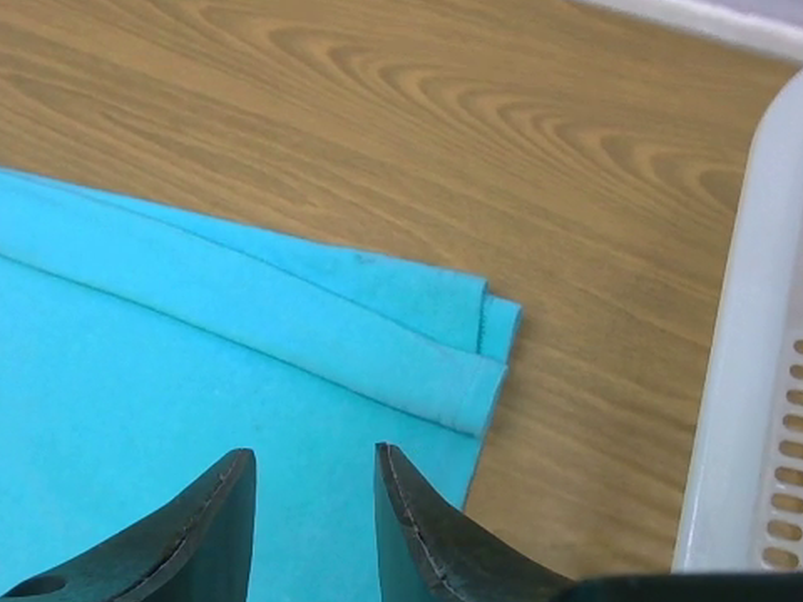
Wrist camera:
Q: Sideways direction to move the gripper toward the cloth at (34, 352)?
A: Left
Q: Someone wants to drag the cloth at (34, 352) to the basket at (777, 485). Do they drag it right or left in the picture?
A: Right
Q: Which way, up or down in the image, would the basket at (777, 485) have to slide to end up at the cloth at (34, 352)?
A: Up
